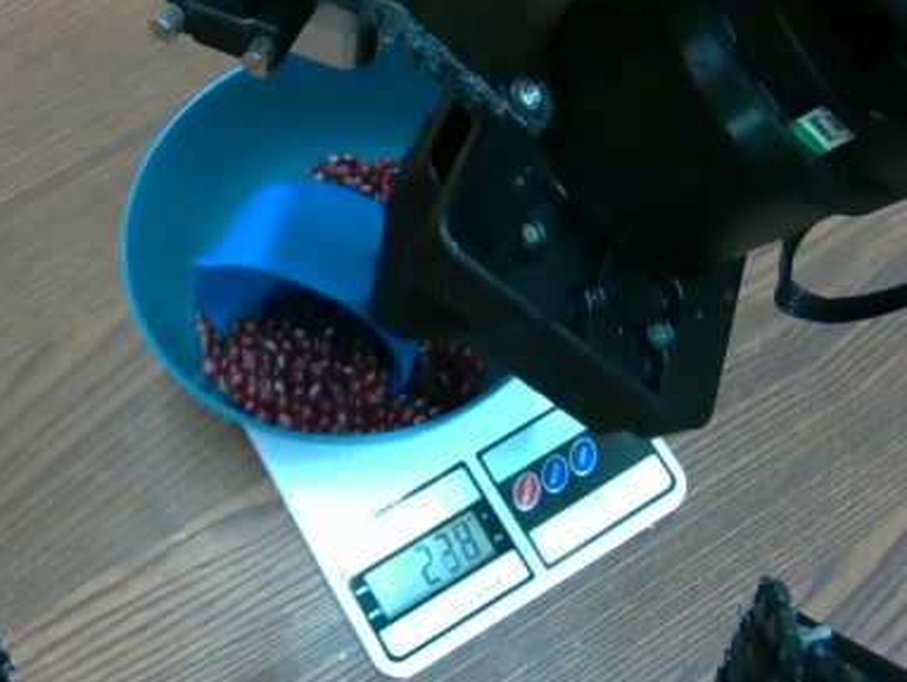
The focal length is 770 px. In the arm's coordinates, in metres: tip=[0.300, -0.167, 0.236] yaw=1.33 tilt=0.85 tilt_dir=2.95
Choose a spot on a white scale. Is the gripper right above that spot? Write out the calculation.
White scale: at (452, 516)
Spot straight below the gripper: (404, 671)
Gap right in the image ≈ 0.020 m
Gap up in the image ≈ 0.061 m
Image right, in the arm's axes = (cos(yaw), sin(yaw)) = (cos(1.33), sin(1.33)) = (0.238, 0.971)
Image up, in the arm's axes = (-sin(yaw), cos(yaw)) = (-0.971, 0.238)
Move = gap right · image right + gap up · image up = 0.020 · (0.238, 0.971) + 0.061 · (-0.971, 0.238) = (-0.054, 0.034) m
Goal = tip + move = (0.300, -0.167) + (-0.054, 0.034) = (0.246, -0.133) m
Length of the move = √((-0.054)² + 0.034²) = 0.064 m
Lined up (within 0.02 m)? 0.064 ≥ 0.02, so no
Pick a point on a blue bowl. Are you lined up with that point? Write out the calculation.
Blue bowl: at (240, 141)
Spot straight below the gripper: (404, 671)
Gap right in the image ≈ -0.068 m
Gap up in the image ≈ 0.205 m
Image right, in the arm's axes = (cos(yaw), sin(yaw)) = (cos(1.33), sin(1.33)) = (0.238, 0.971)
Image up, in the arm's axes = (-sin(yaw), cos(yaw)) = (-0.971, 0.238)
Move = gap right · image right + gap up · image up = -0.068 · (0.238, 0.971) + 0.205 · (-0.971, 0.238) = (-0.215, -0.017) m
Goal = tip + move = (0.300, -0.167) + (-0.215, -0.017) = (0.085, -0.184) m
Length of the move = √((-0.215)² + (-0.017)²) = 0.216 m
Lined up (within 0.02 m)? 0.216 ≥ 0.02, so no
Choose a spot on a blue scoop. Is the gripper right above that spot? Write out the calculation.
Blue scoop: at (305, 231)
Spot straight below the gripper: (404, 671)
Gap right in the image ≈ -0.031 m
Gap up in the image ≈ 0.134 m
Image right, in the arm's axes = (cos(yaw), sin(yaw)) = (cos(1.33), sin(1.33)) = (0.238, 0.971)
Image up, in the arm's axes = (-sin(yaw), cos(yaw)) = (-0.971, 0.238)
Move = gap right · image right + gap up · image up = -0.031 · (0.238, 0.971) + 0.134 · (-0.971, 0.238) = (-0.137, 0.002) m
Goal = tip + move = (0.300, -0.167) + (-0.137, 0.002) = (0.163, -0.165) m
Length of the move = √((-0.137)² + 0.002²) = 0.137 m
Lined up (within 0.02 m)? 0.137 ≥ 0.02, so no
